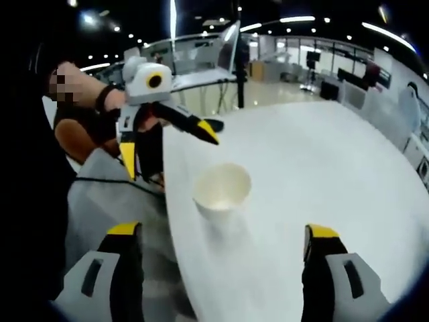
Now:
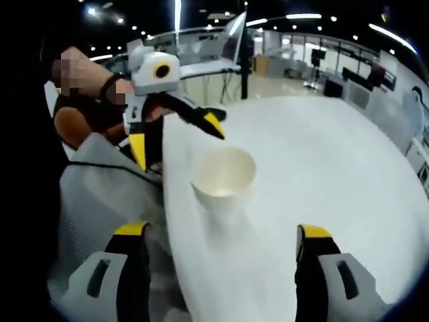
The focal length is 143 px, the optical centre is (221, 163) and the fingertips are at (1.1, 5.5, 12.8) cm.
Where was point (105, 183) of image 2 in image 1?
[109, 196]
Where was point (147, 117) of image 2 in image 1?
[140, 127]
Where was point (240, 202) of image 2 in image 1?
[238, 213]
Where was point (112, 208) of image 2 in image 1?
[115, 219]
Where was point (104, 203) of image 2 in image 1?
[110, 215]
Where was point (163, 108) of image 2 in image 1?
[156, 118]
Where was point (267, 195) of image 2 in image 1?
[264, 203]
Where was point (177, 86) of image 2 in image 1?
[169, 96]
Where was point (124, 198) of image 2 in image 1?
[127, 210]
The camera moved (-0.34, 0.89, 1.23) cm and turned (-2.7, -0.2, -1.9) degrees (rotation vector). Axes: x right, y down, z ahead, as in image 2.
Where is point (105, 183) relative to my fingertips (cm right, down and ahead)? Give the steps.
In image 1: (109, 196)
Lens distortion: too large to triangulate
Estimated depth ≈ 17.1 cm
Right of the camera ≈ -18.6 cm
Down from the camera ≈ 3.2 cm
From the fingertips = (right, down, depth) − fingertips = (-18.6, 3.2, 17.1) − (1.1, 5.5, 12.8) = (-19.7, -2.3, 4.3) cm
Between the fingers? no
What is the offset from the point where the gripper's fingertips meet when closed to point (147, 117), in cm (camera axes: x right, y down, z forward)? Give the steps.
In image 1: (140, 127)
Lens distortion: too large to triangulate
Estimated depth ≈ 22.6 cm
Right of the camera ≈ -13.5 cm
Down from the camera ≈ -8.3 cm
From the fingertips = (right, down, depth) − fingertips = (-13.5, -8.3, 22.6) − (1.1, 5.5, 12.8) = (-14.6, -13.8, 9.8) cm
Between the fingers? no
